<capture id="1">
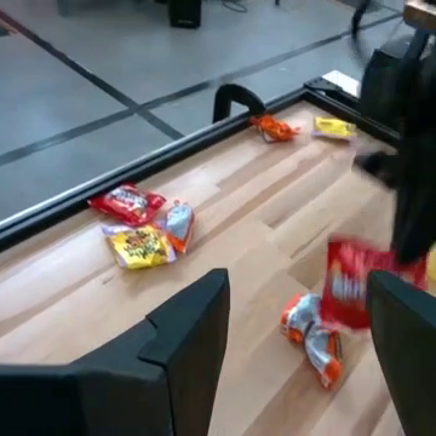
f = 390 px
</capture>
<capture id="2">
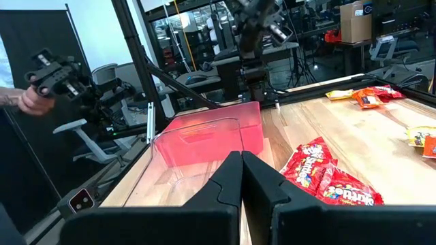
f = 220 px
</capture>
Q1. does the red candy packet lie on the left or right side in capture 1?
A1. left

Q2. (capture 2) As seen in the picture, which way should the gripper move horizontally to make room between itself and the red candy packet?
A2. left

